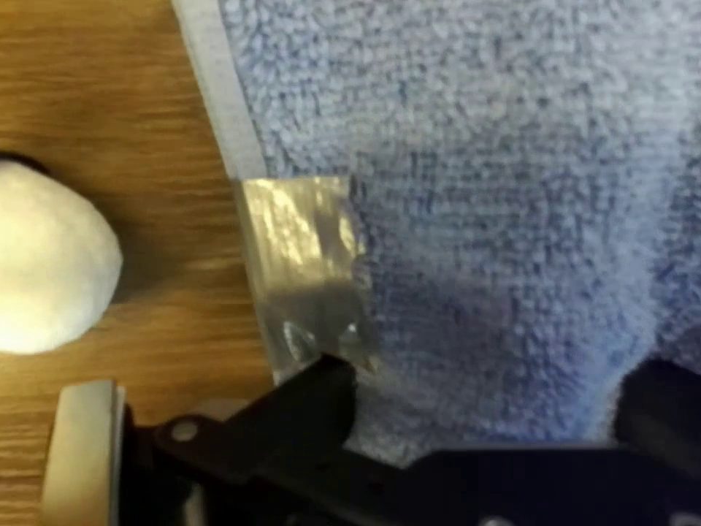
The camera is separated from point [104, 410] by 0.10 meters.
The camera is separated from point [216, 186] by 0.14 meters.
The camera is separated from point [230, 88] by 0.13 meters.
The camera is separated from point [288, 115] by 0.13 meters.
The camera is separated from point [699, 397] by 0.10 meters.
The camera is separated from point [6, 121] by 0.14 meters.
